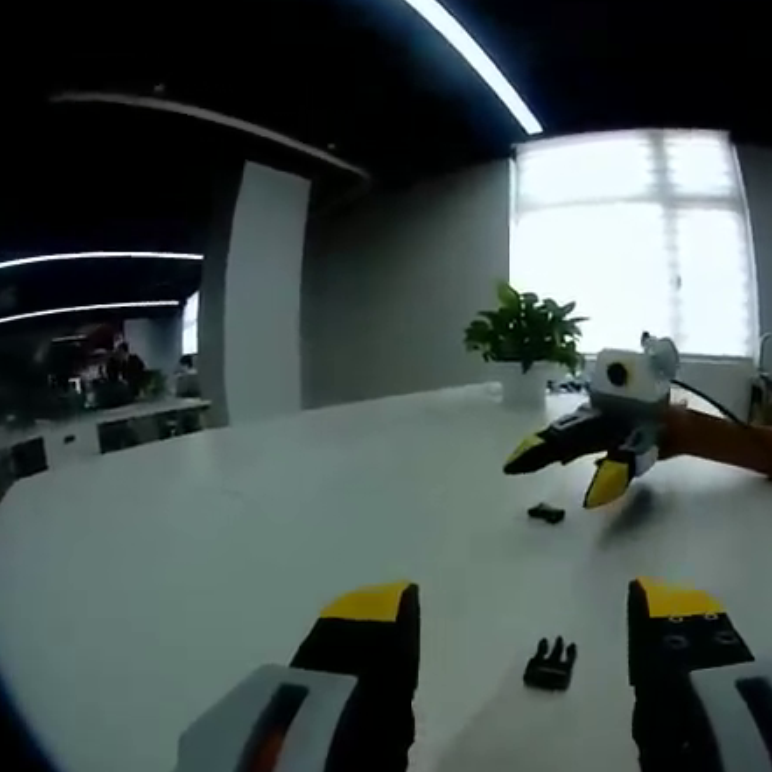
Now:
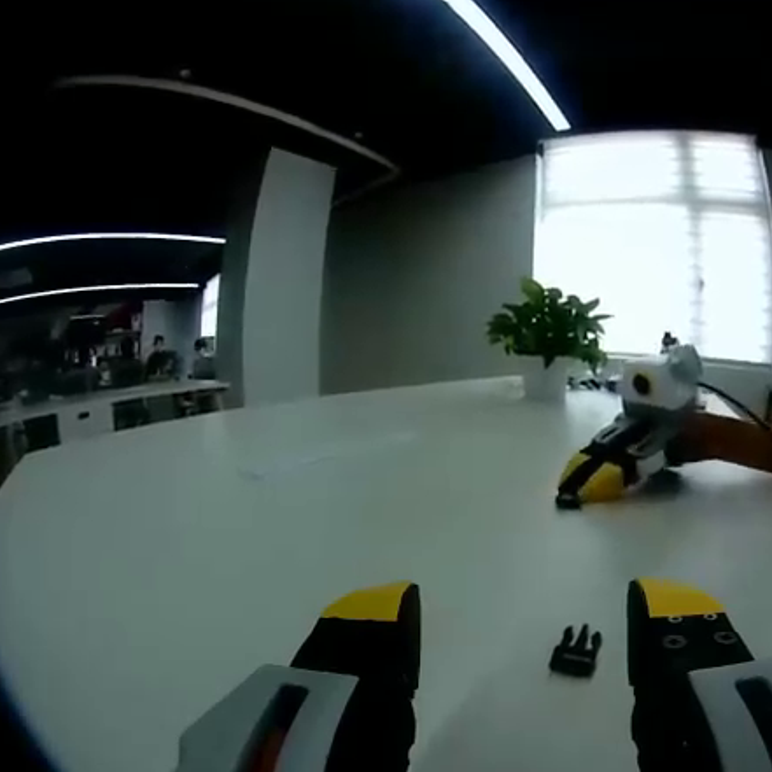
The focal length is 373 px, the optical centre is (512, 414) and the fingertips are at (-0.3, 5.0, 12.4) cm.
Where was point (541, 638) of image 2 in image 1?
[516, 652]
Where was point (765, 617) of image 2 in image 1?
[758, 617]
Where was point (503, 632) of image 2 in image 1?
[480, 644]
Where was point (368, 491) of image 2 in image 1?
[348, 504]
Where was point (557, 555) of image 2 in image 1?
[538, 563]
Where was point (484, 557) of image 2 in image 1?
[463, 567]
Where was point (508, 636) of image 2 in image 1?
[487, 646]
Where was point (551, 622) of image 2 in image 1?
[529, 633]
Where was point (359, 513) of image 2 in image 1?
[340, 526]
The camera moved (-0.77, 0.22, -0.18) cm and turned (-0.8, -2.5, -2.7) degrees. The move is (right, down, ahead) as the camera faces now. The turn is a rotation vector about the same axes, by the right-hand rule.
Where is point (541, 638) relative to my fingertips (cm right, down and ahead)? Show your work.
Same point in image 1: (516, 652)
Lens distortion: too large to triangulate
Depth by eye ≈ 15.9 cm
Right of the camera ≈ 1.4 cm
Down from the camera ≈ 11.0 cm
Offset = (right, down, depth) - fingertips = (1.4, 11.0, 15.9) - (-0.3, 5.0, 12.4) = (1.7, 6.0, 3.5) cm
Is that point where the fingertips would close? no
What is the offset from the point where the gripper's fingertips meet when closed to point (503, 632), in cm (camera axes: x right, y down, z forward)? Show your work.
Same point in image 1: (480, 644)
Lens distortion: too large to triangulate
Depth by eye ≈ 16.2 cm
Right of the camera ≈ -0.4 cm
Down from the camera ≈ 10.8 cm
Offset = (right, down, depth) - fingertips = (-0.4, 10.8, 16.2) - (-0.3, 5.0, 12.4) = (-0.1, 5.8, 3.8) cm
Is that point where the fingertips would close? no
